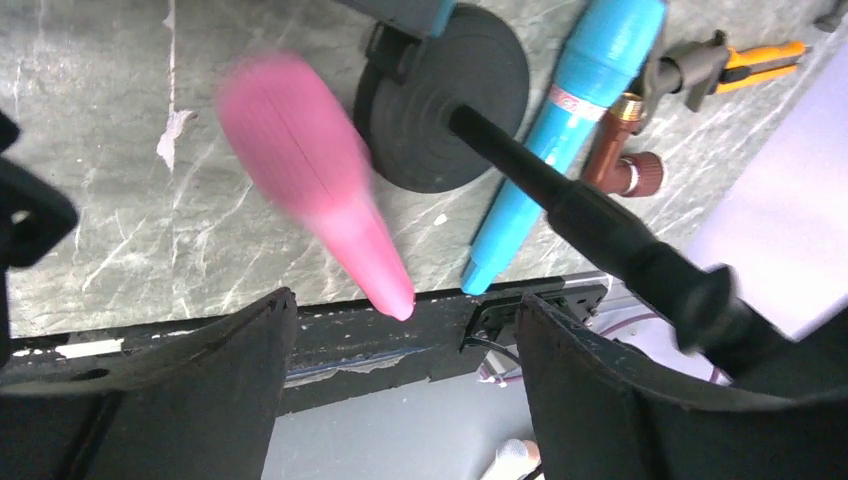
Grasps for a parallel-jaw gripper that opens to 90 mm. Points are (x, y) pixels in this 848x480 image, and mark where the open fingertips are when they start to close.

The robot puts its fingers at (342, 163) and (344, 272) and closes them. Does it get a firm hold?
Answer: No

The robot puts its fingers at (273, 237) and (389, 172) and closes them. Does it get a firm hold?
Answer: Yes

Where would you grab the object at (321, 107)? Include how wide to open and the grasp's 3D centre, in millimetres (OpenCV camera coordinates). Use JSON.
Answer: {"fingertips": [[303, 245], [382, 195]], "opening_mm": 53, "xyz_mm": [-46, -13, 248]}

